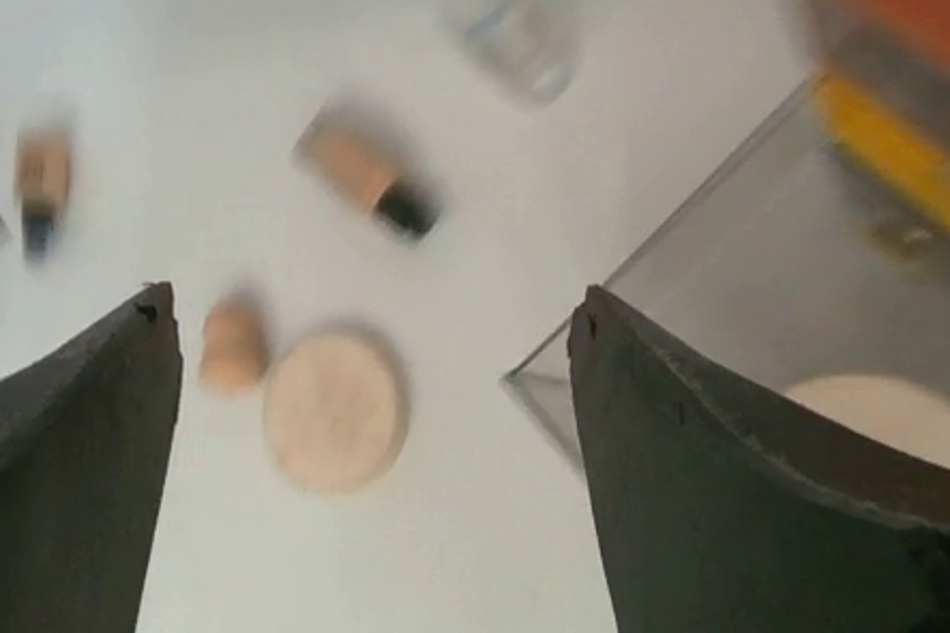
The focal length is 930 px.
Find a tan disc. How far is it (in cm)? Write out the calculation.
Location: (335, 425)
Edges: (334, 331), (334, 492)
Span in pixels = 492 - 331 = 161 px
Real span: about 8.8 cm
Distance from the camera = focal length * real span / span in pixels = 930 * 8.8 / 161 = 50.8 cm
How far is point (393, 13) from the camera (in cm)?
57.7
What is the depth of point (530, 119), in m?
0.513
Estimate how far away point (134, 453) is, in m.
0.118
